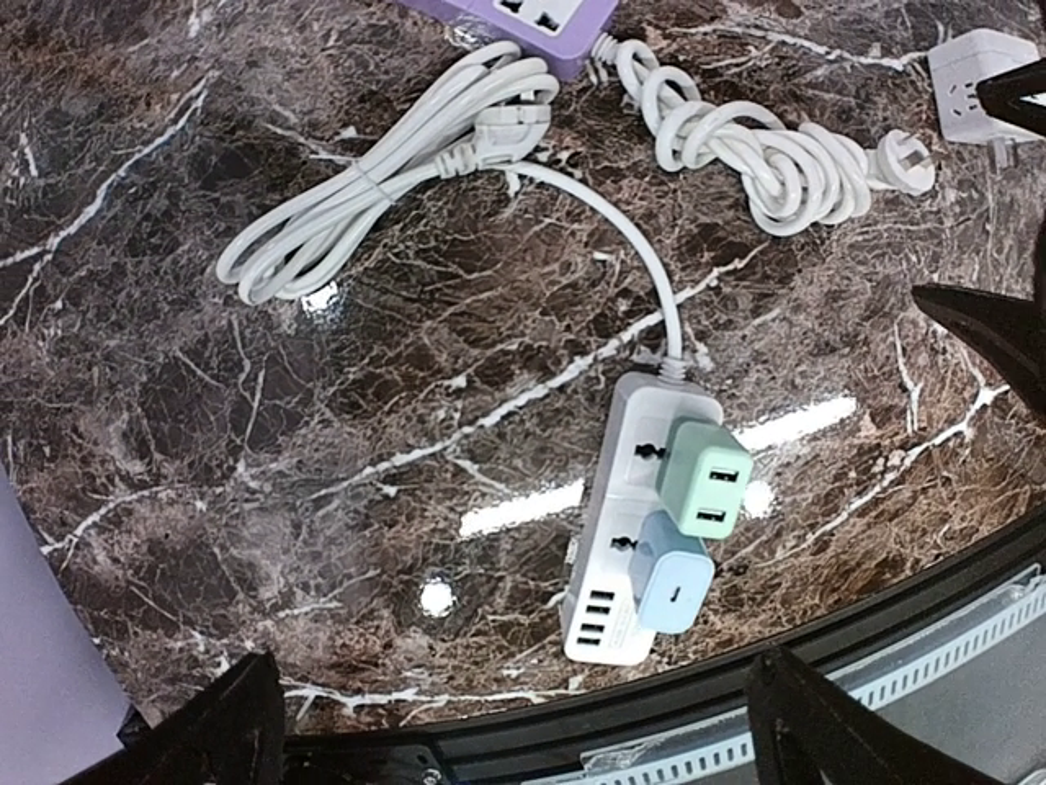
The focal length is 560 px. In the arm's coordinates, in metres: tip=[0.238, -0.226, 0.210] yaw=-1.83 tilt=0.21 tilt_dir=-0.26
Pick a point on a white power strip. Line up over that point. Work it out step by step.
White power strip: pixel (605, 633)
Where the gripper would land: (518, 419)
Offset right in the picture ≈ 0.046 m
Offset up in the picture ≈ -0.114 m
Picture right, in the arm's axes = (cos(yaw), sin(yaw)) = (cos(-1.83), sin(-1.83)) = (-0.256, -0.967)
Picture up, in the arm's axes = (-sin(yaw), cos(yaw)) = (0.967, -0.256)
Move = offset right · picture right + offset up · picture up = 0.046 · (-0.256, -0.967) + (-0.114) · (0.967, -0.256) = (-0.122, -0.015) m
Goal = tip + move = (0.238, -0.226) + (-0.122, -0.015) = (0.116, -0.241) m
Distance to move = √((-0.122)² + (-0.015)²) = 0.123 m
Lined up before moving (within 0.02 m)? 0.123 ≥ 0.02, so no
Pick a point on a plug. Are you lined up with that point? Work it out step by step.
Plug: pixel (706, 473)
Where the gripper would land: (518, 419)
Offset right in the picture ≈ 0.075 m
Offset up in the picture ≈ -0.004 m
Picture right, in the arm's axes = (cos(yaw), sin(yaw)) = (cos(-1.83), sin(-1.83)) = (-0.256, -0.967)
Picture up, in the arm's axes = (-sin(yaw), cos(yaw)) = (0.967, -0.256)
Move = offset right · picture right + offset up · picture up = 0.075 · (-0.256, -0.967) + (-0.004) · (0.967, -0.256) = (-0.023, -0.072) m
Goal = tip + move = (0.238, -0.226) + (-0.023, -0.072) = (0.215, -0.298) m
Distance to move = √((-0.023)² + (-0.072)²) = 0.076 m
Lined up (within 0.02 m)? 0.076 ≥ 0.02, so no
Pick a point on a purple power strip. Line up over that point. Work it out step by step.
Purple power strip: pixel (558, 31)
Where the gripper would land: (518, 419)
Offset right in the picture ≈ 0.020 m
Offset up in the picture ≈ 0.184 m
Picture right, in the arm's axes = (cos(yaw), sin(yaw)) = (cos(-1.83), sin(-1.83)) = (-0.256, -0.967)
Picture up, in the arm's axes = (-sin(yaw), cos(yaw)) = (0.967, -0.256)
Move = offset right · picture right + offset up · picture up = 0.020 · (-0.256, -0.967) + 0.184 · (0.967, -0.256) = (0.173, -0.066) m
Goal = tip + move = (0.238, -0.226) + (0.173, -0.066) = (0.411, -0.292) m
Distance to move = √(0.173² + (-0.066)²) = 0.185 m
Lined up before moving (within 0.02 m)? 0.185 ≥ 0.02, so no
